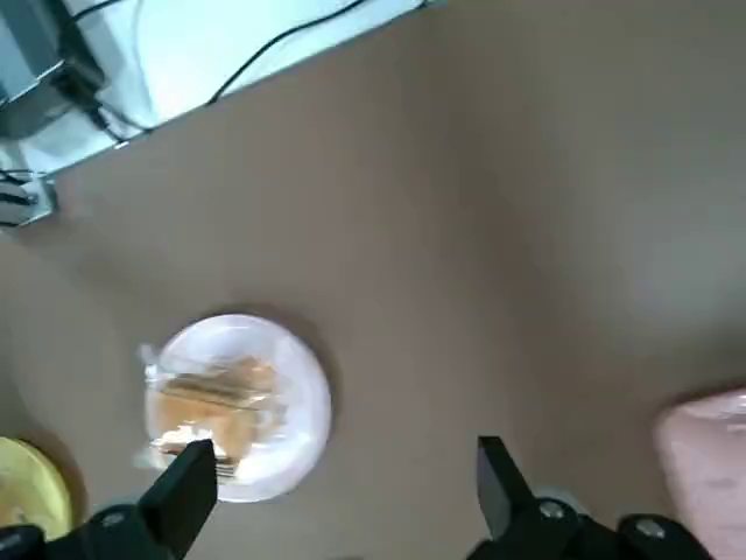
Using the camera on my hand, how far up or down is the white plate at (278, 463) from where I point? (in mm)

Move 156mm down.

Give the lateral move that would center the gripper on the white plate. (in mm)

Probably 88mm to the left.

